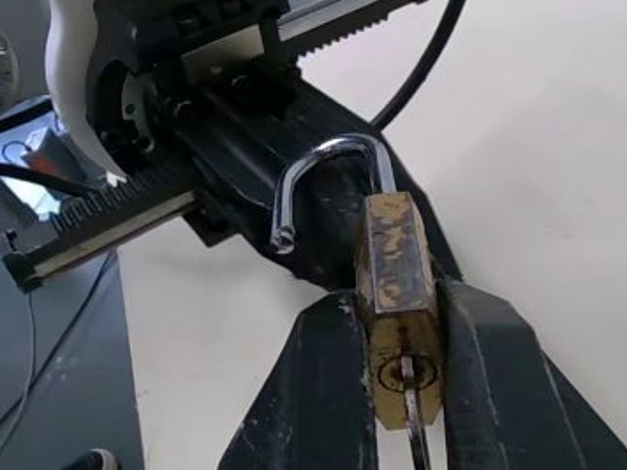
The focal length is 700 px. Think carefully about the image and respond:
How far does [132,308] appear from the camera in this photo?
306 millimetres

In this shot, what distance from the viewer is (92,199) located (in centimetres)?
16.5

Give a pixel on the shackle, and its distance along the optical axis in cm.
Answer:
[319, 180], 13.1 cm

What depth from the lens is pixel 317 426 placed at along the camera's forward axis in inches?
2.63

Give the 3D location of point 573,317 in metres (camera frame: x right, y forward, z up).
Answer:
(0.080, 0.211, -0.025)

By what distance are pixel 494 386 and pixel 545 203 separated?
0.189 m

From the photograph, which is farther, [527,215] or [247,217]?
[527,215]

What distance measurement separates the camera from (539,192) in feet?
0.823

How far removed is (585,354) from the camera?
20.0 cm

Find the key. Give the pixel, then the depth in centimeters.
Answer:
(420, 456), 9.4 centimeters

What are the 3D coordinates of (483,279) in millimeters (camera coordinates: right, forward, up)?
(58, 235, -15)

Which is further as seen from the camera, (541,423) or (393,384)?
(393,384)

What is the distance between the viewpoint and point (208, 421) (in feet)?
0.811

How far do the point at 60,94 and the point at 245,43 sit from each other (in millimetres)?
49

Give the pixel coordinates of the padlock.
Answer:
(395, 301)

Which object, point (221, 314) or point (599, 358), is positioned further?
point (221, 314)

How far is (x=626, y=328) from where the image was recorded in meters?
0.201

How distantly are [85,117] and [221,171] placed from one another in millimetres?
48

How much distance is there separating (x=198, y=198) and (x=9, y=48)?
10.6cm

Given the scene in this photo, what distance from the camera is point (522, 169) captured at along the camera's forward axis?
262 millimetres
